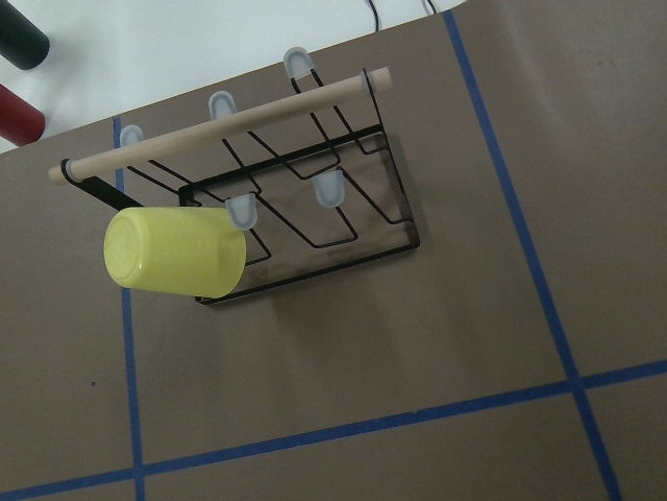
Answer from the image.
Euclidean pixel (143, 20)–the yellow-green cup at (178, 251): 23 in
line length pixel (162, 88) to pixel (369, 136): 15 in
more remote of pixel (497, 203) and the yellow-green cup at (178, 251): pixel (497, 203)
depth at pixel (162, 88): 28 in
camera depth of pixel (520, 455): 15 in
